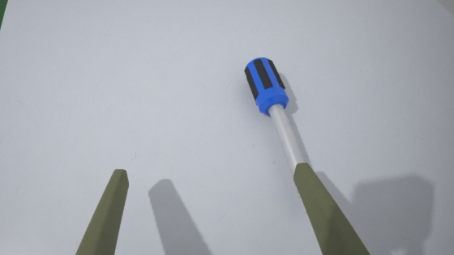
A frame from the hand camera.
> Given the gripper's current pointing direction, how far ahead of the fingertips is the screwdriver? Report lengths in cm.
4.8 centimeters
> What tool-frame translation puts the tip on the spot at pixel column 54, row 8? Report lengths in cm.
left: 16.5 centimeters, up: 7.5 centimeters, forward: 18.7 centimeters
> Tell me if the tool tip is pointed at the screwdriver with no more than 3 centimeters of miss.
no
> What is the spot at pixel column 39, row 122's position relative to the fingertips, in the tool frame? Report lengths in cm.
left: 12.1 centimeters, up: 0.2 centimeters, forward: 5.0 centimeters
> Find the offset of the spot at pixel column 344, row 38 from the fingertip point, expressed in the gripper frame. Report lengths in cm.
right: 15.2 centimeters, up: 4.8 centimeters, forward: 14.8 centimeters
